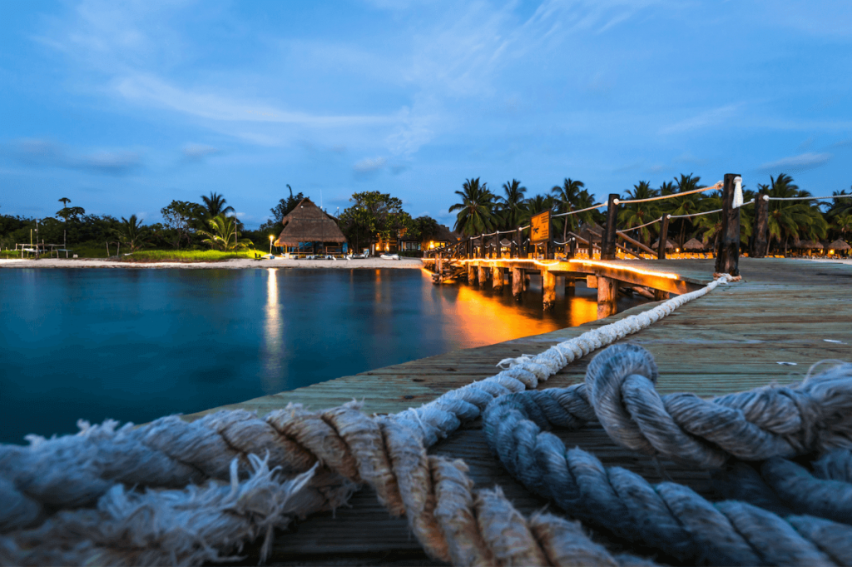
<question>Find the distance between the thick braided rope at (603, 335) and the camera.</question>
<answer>2.57 m</answer>
